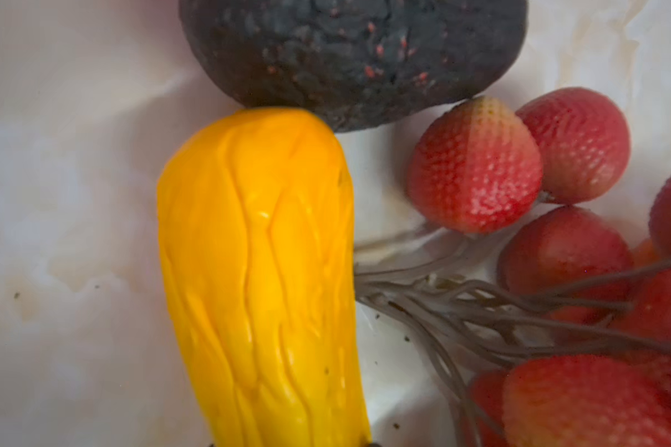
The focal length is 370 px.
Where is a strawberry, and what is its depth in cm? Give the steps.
Location: (474, 181)
Endpoints: (433, 122), (515, 221)
Size in pixels = √((515 − 433)² + (221 − 122)²) = 129 px
True size ≈ 3.5 cm
Distance = focal length × true size / size in pixels = 370 × 3.5 / 129 = 10.0 cm
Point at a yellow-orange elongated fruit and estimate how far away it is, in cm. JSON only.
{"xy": [256, 193], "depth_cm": 6.9}
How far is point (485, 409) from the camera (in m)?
0.117
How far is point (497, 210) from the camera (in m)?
0.101
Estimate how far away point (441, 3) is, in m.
0.079
